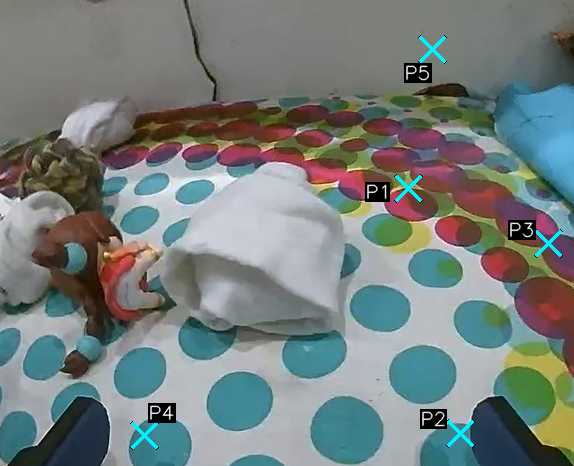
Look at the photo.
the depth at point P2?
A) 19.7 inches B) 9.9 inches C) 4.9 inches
C
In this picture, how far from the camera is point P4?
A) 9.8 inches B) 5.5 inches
B
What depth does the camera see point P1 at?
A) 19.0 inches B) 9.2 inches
B
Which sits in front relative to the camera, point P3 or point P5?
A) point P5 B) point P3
B
